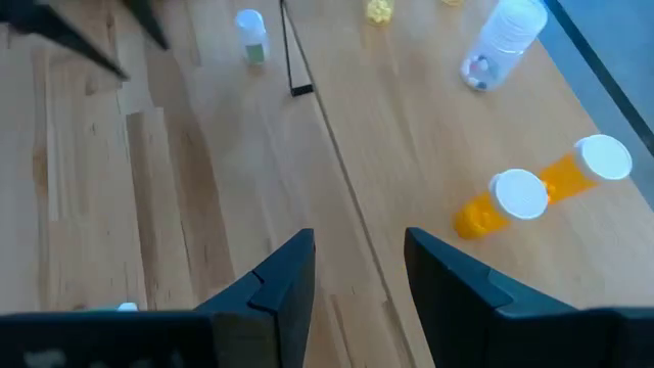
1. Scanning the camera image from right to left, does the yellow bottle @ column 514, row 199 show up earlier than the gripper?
Yes.
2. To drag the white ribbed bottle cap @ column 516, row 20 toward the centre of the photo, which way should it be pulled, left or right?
Left.
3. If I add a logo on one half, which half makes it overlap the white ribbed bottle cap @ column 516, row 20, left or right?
Right.
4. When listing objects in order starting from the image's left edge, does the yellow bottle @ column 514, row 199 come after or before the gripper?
After.
